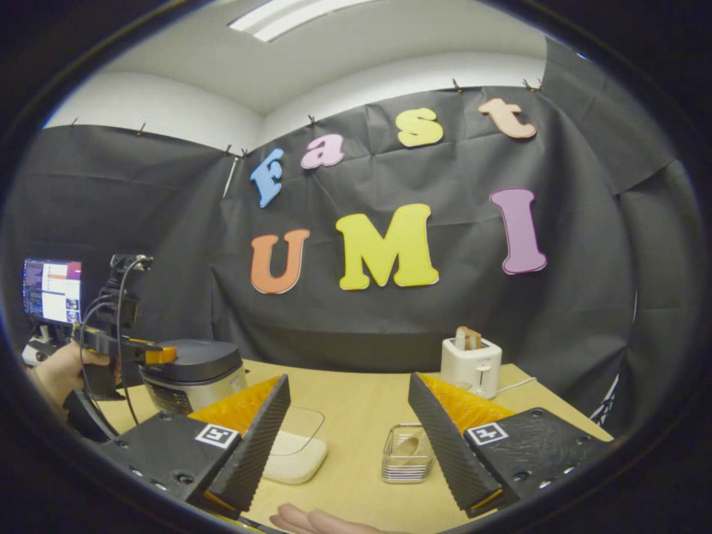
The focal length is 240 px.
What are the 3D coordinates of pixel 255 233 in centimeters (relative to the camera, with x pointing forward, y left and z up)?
(115.7, 50.3, 20.5)

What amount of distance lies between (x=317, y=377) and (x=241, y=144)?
6.677 ft

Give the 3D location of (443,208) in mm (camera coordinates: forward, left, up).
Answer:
(776, -299, 232)

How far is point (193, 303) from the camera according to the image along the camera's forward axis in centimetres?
105.0

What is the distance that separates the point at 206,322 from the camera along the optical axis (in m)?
1.08

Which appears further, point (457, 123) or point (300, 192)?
point (300, 192)

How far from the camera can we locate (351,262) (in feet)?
2.94

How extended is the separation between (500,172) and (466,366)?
2.350ft

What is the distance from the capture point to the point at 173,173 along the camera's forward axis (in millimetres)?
1075

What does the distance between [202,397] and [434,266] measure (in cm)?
74.5

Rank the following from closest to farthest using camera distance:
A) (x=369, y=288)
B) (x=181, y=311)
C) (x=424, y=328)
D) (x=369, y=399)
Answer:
(x=369, y=399)
(x=424, y=328)
(x=369, y=288)
(x=181, y=311)

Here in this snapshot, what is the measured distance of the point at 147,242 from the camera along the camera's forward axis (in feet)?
2.95

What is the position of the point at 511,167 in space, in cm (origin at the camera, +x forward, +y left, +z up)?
(67.1, -54.8, 41.0)

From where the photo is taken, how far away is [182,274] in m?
1.03

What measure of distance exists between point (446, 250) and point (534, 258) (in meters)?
0.30

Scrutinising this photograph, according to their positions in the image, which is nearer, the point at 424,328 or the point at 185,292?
the point at 424,328

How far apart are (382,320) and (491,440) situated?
2.513 feet

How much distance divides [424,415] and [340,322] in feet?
2.56

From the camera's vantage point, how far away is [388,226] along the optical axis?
2.811ft

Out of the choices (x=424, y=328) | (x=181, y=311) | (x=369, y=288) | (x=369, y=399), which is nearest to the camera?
(x=369, y=399)

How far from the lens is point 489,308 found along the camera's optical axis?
0.68m

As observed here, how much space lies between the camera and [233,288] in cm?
109.0

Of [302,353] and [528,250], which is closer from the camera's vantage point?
[528,250]
